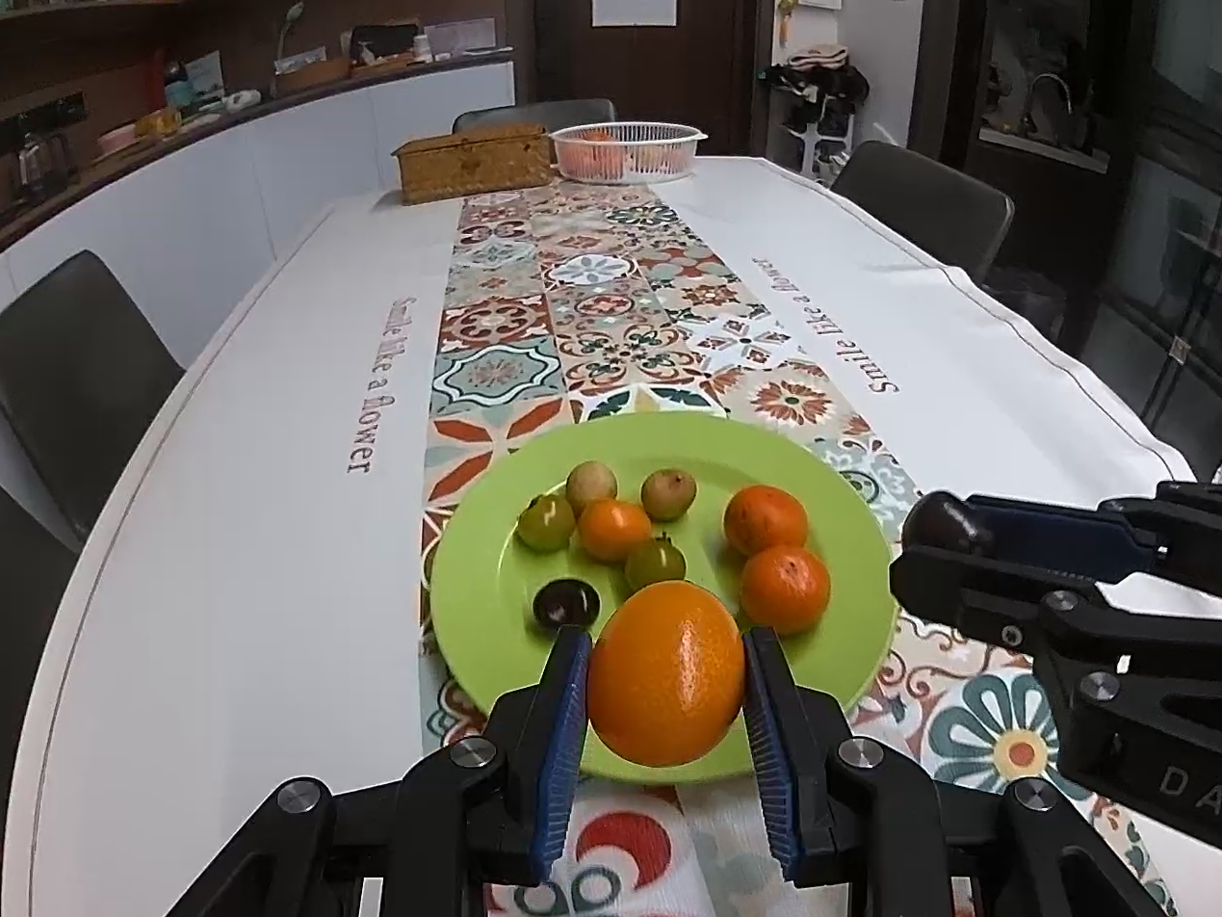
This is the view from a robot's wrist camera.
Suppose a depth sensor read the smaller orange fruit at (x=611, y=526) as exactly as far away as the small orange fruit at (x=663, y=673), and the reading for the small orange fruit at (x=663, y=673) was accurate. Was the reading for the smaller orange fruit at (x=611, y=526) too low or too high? Too low
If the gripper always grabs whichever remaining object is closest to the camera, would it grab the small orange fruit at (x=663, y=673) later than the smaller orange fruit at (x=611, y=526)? No
